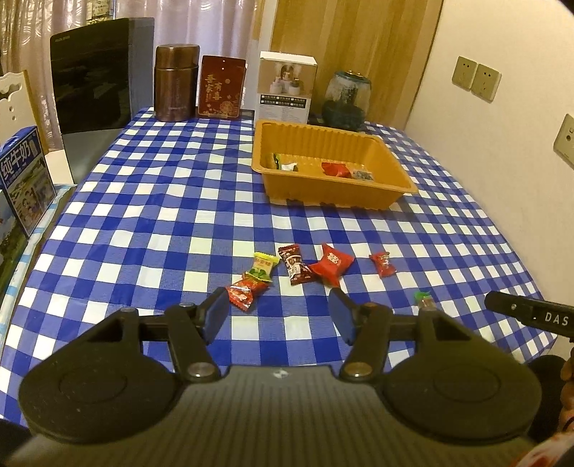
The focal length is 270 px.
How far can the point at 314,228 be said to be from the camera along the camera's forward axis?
0.390 meters

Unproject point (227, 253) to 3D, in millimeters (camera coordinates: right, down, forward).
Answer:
(-65, 32, 328)

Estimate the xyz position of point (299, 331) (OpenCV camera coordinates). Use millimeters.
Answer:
(21, 108, 263)

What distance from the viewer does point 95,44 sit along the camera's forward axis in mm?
521

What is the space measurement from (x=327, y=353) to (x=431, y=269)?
222mm

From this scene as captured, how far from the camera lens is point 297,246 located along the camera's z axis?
0.343 meters

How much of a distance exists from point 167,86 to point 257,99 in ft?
0.728

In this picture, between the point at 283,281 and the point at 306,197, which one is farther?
the point at 306,197

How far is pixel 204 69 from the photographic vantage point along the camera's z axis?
538 millimetres

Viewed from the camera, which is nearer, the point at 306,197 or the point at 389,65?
the point at 306,197

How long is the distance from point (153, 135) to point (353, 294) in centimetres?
52.1

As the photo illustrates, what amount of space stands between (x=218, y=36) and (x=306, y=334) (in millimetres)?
1510

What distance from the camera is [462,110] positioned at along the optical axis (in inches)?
22.06

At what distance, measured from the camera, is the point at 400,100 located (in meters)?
0.754

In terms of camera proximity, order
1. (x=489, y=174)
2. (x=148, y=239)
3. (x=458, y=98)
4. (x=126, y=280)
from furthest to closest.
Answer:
(x=458, y=98) → (x=489, y=174) → (x=148, y=239) → (x=126, y=280)

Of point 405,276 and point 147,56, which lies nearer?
point 405,276

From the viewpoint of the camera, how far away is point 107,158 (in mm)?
433

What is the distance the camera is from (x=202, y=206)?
38.5 cm

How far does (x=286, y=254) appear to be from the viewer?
0.324 meters

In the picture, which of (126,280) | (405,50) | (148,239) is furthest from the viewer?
(405,50)

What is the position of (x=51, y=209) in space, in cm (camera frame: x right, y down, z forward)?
(-77.3, -5.9, 66.1)

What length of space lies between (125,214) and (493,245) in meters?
0.683

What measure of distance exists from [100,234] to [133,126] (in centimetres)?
37.2
